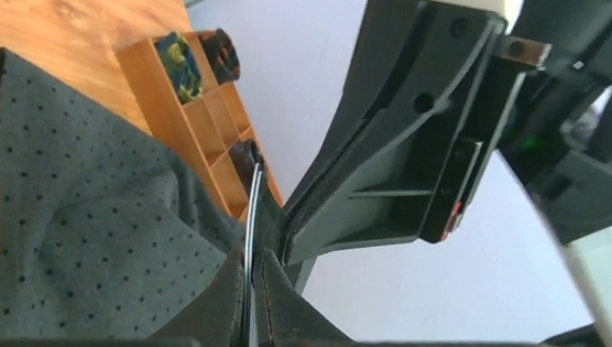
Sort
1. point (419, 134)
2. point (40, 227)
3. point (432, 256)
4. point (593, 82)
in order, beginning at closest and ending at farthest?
point (419, 134)
point (593, 82)
point (40, 227)
point (432, 256)

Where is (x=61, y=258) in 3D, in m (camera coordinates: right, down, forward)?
(-0.186, 0.064, 0.341)

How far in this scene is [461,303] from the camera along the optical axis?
32.51 inches

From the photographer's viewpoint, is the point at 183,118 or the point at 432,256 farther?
the point at 432,256

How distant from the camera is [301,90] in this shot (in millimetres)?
875

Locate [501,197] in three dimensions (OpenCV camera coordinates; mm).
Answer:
(317, 41, 812)

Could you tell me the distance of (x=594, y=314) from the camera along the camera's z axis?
363 mm

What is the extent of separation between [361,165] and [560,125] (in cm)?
15.7

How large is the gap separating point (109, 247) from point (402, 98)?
0.28m

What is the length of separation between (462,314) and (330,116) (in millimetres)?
409

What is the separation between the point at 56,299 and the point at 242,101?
0.61 m

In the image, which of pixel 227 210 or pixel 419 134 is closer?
pixel 419 134

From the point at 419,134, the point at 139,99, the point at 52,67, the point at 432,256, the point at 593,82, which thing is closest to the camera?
the point at 419,134

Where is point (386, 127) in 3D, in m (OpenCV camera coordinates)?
(0.031, -0.018, 0.194)

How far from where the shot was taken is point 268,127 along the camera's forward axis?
887 millimetres

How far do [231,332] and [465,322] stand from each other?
826 mm

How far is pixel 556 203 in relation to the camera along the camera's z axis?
292 mm

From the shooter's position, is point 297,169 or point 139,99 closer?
point 139,99

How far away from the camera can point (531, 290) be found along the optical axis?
0.81 meters

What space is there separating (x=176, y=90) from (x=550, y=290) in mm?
663

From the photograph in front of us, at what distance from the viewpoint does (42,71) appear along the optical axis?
0.38 m

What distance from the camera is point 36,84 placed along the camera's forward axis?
370mm

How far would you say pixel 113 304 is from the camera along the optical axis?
35.2 cm
